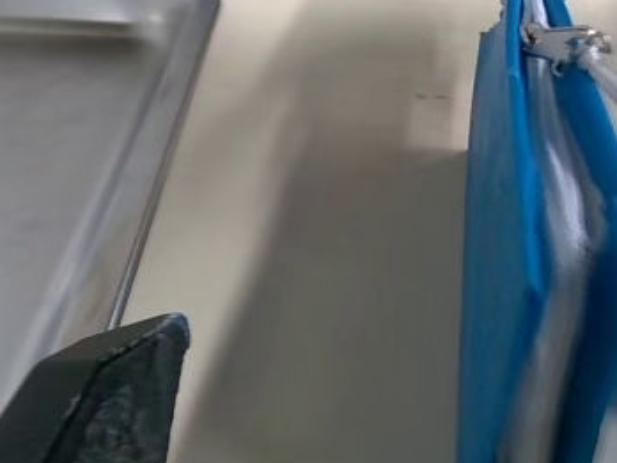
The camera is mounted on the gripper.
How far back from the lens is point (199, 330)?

Looks like 18.5 centimetres.

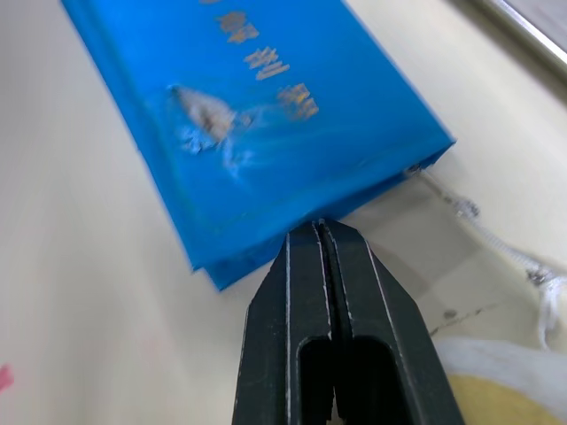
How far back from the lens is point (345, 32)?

Looks like 12.3 centimetres.

